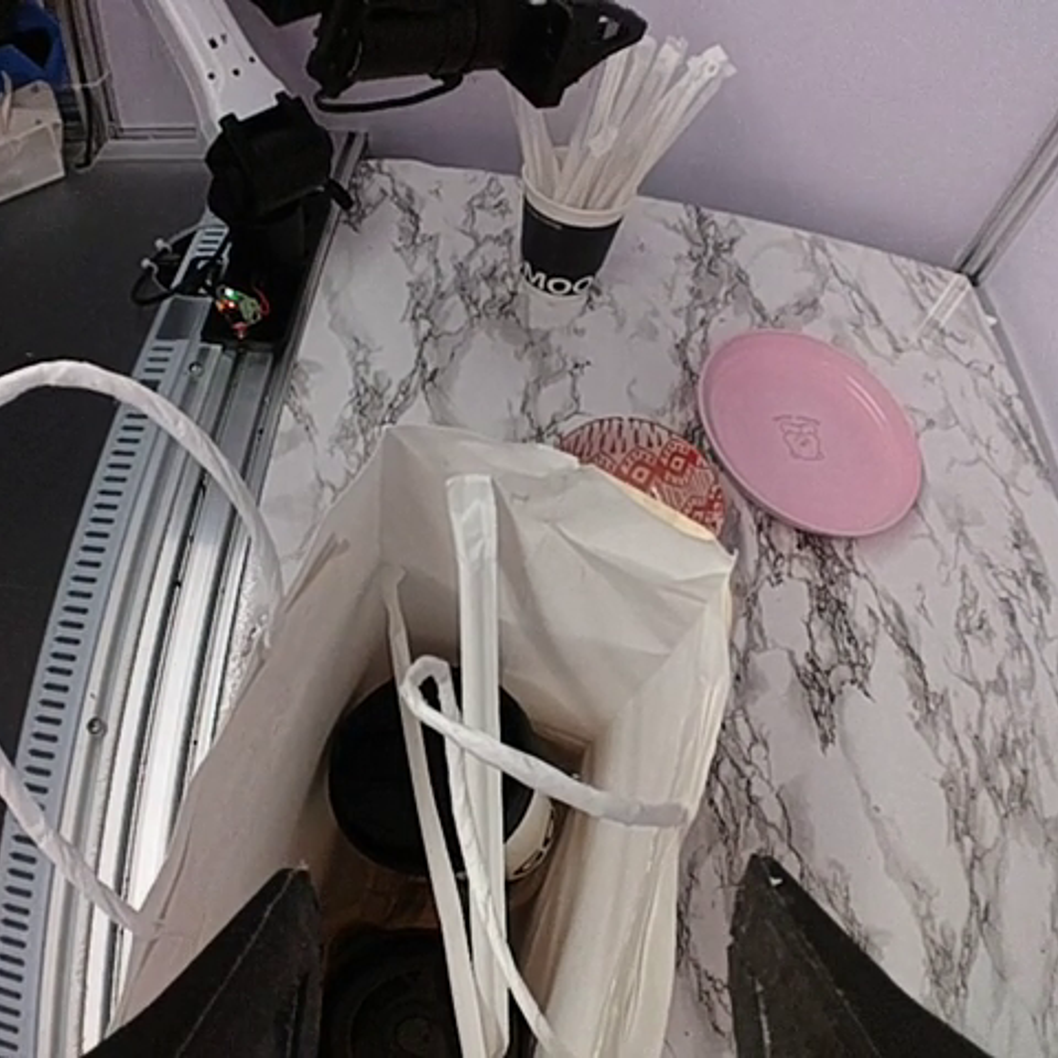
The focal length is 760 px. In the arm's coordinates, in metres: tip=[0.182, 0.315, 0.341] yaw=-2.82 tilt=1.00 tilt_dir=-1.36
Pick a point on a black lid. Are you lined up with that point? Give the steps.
Black lid: at (397, 847)
Where the gripper would land if lowered vertically: (424, 927)
Error right in the picture ≈ -0.017 m
Error up in the picture ≈ 0.029 m
Picture right, in the arm's axes = (cos(yaw), sin(yaw)) = (cos(-2.82), sin(-2.82)) = (-0.949, -0.316)
Picture up, in the arm's axes = (-sin(yaw), cos(yaw)) = (0.316, -0.949)
Move = error right · picture right + error up · picture up = -0.017 · (-0.949, -0.316) + 0.029 · (0.316, -0.949) = (0.025, -0.022) m
New position = tip + move = (0.182, 0.315) + (0.025, -0.022) = (0.207, 0.293) m
Length of the move = √(0.025² + (-0.022)²) = 0.033 m
Lined up (within 0.02 m)? 0.033 ≥ 0.02, so no
